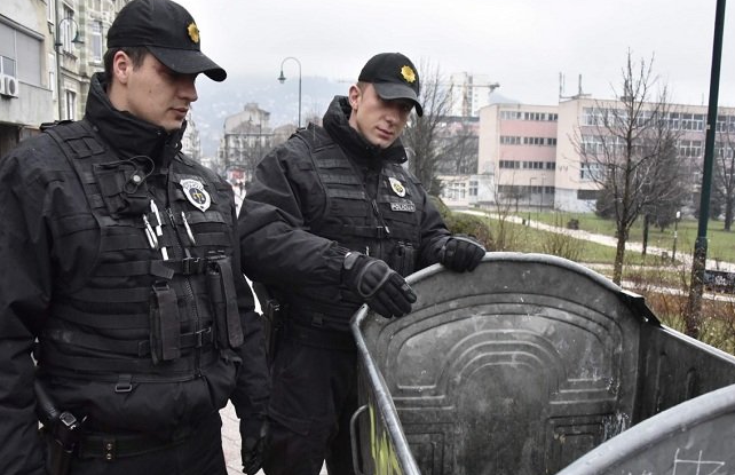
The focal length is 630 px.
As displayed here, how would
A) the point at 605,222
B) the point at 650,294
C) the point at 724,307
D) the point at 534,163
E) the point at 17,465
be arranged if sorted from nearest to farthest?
the point at 17,465 → the point at 724,307 → the point at 650,294 → the point at 605,222 → the point at 534,163

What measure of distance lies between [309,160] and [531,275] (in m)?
1.09

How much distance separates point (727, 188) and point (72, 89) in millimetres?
36351

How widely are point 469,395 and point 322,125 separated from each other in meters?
1.41

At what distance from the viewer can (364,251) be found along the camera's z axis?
2.81 metres

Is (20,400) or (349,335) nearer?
(20,400)

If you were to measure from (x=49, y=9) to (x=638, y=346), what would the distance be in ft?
89.8

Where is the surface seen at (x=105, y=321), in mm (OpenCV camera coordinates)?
(-759, 242, 1836)

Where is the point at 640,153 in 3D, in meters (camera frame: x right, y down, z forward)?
(9.01, -2.76, 20.97)

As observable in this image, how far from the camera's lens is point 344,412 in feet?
9.45

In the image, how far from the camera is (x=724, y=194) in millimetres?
41628

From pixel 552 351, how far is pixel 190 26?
1.78 m

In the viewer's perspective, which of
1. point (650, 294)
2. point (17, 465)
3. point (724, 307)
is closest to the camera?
point (17, 465)

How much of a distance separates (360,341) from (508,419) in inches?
29.9

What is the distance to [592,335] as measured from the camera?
99.2 inches

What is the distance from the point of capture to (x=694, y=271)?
6.94 metres

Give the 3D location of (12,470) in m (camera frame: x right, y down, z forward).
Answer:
(-0.95, 0.62, 1.69)

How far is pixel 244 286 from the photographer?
2.33 metres

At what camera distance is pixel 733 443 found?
126 centimetres

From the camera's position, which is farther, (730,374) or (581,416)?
(581,416)

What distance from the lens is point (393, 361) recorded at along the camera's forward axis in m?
2.44

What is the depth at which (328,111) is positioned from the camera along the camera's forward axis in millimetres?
2980

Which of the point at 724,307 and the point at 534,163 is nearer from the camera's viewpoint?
the point at 724,307
